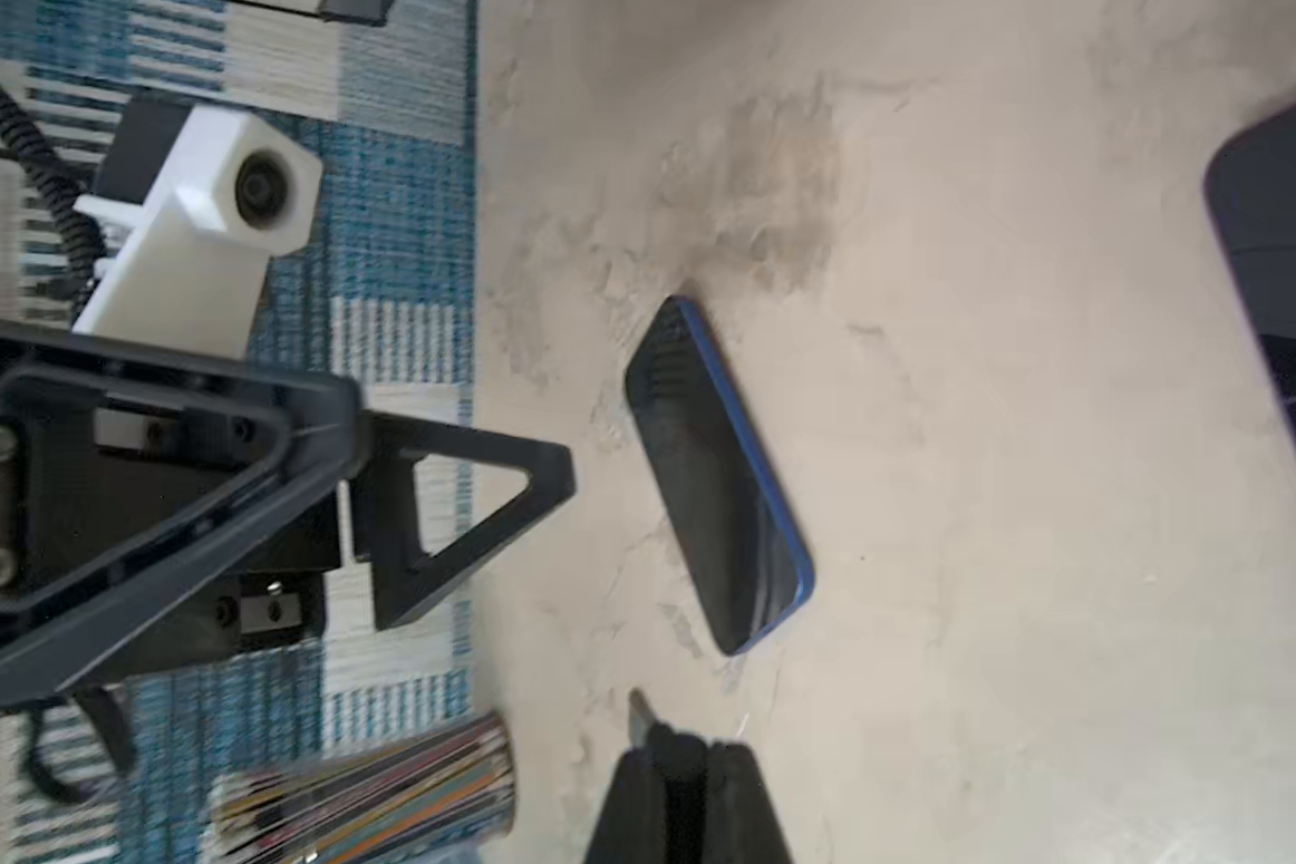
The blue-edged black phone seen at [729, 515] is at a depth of 33.0 cm.
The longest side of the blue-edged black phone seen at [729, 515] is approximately 14.9 cm.
